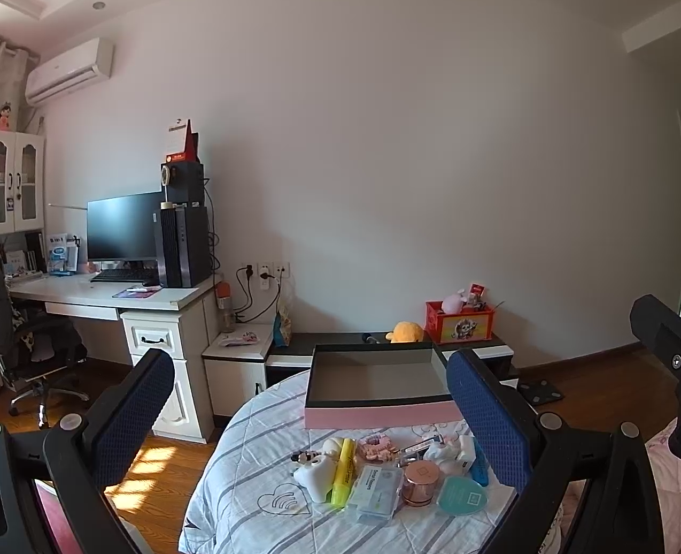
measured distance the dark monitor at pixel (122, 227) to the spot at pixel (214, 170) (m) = 0.60
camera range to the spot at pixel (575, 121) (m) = 1.56
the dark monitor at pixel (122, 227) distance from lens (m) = 1.47
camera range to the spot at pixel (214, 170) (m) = 1.58
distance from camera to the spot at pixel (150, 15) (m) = 1.36
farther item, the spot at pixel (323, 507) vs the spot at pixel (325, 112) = spot at pixel (325, 112)
